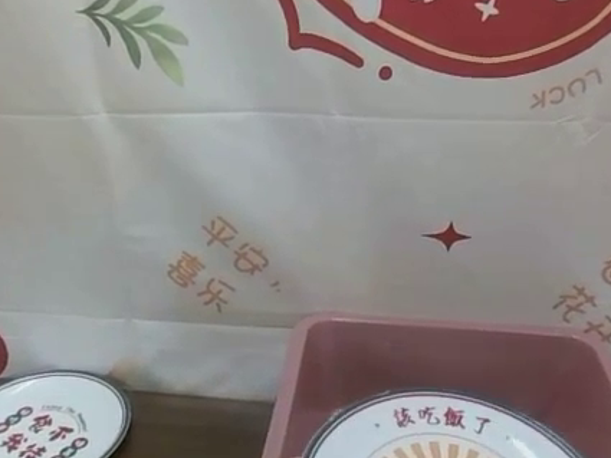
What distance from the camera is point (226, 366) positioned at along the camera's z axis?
750 mm

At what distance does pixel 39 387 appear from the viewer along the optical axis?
73.3 cm

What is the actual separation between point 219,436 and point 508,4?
525 mm

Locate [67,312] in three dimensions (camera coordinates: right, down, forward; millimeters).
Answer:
(-254, 100, 719)

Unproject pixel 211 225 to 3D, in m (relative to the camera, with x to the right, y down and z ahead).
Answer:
(-0.091, -0.003, 0.657)

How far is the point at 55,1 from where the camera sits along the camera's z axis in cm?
55.4

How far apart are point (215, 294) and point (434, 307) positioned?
0.220m

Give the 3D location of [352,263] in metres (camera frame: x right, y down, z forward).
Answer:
(0.045, 0.038, 0.671)

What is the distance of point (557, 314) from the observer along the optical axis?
67.3 cm

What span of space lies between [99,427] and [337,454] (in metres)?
0.366

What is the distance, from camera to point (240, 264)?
0.678 metres

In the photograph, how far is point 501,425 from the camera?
443mm

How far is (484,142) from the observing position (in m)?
0.590

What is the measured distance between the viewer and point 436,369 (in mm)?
693

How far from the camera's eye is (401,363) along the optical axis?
69.6cm
